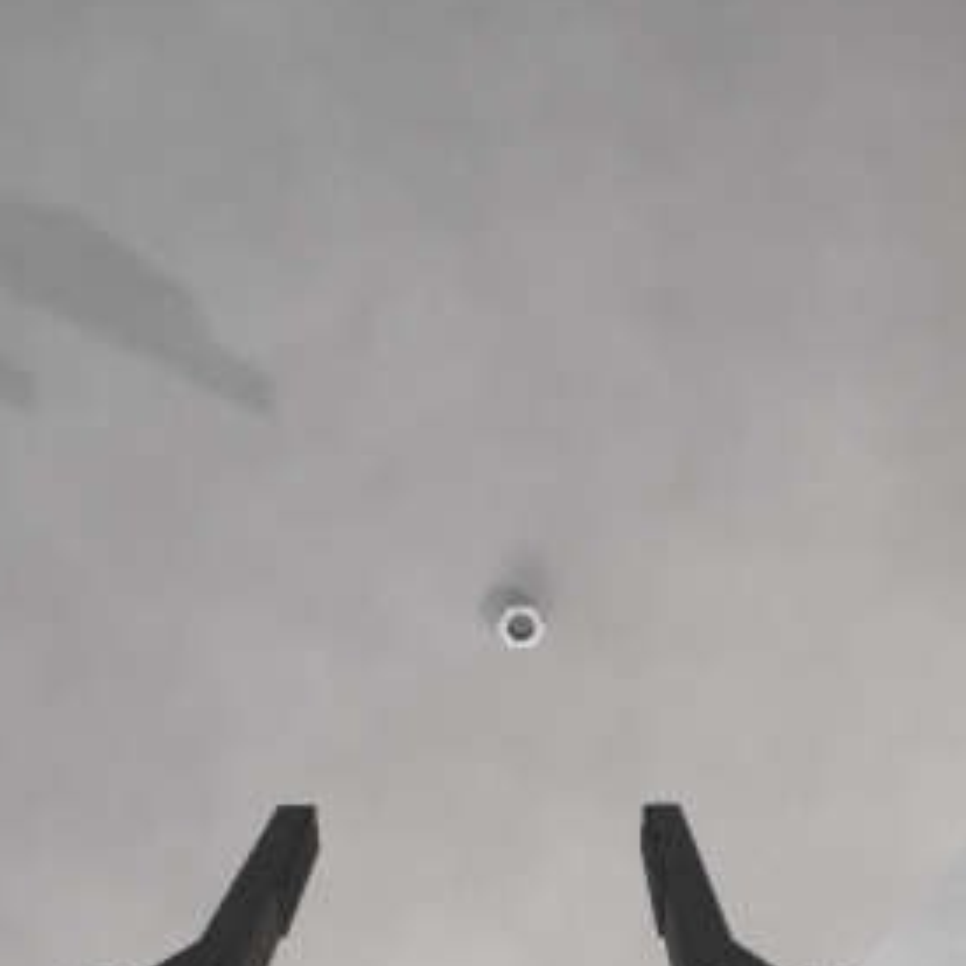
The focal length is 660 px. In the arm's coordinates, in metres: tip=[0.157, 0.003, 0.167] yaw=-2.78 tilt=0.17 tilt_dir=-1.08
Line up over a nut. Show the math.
Nut: pixel (523, 638)
Spot straight below the gripper: (509, 640)
Gap right in the picture ≈ 0.005 m
Gap up in the picture ≈ 0.000 m
Picture right, in the arm's axes = (cos(yaw), sin(yaw)) = (cos(-2.78), sin(-2.78)) = (-0.935, -0.354)
Picture up, in the arm's axes = (-sin(yaw), cos(yaw)) = (0.354, -0.935)
Move = gap right × picture right + gap up × picture up = 0.005 × (-0.935, -0.354) + 0.000 × (0.354, -0.935) = (-0.005, -0.002) m
New position = tip + move = (0.157, 0.003) + (-0.005, -0.002) = (0.152, 0.001) m
Distance to move = √((-0.005)² + (-0.002)²) = 0.005 m
Already lined up (within 0.02 m)? 0.005 < 0.02, so yes
